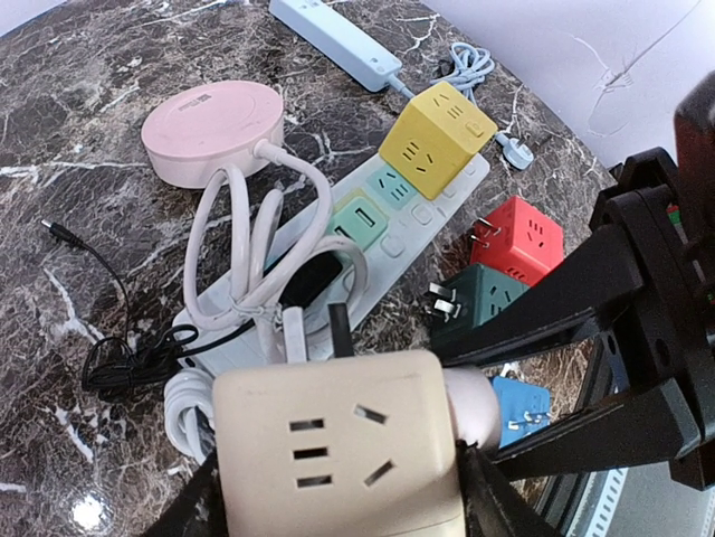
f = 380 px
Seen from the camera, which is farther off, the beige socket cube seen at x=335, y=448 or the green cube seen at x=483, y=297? green cube
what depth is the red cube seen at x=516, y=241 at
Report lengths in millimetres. 272
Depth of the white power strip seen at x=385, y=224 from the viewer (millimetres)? 272
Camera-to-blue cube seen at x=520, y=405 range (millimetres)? 218
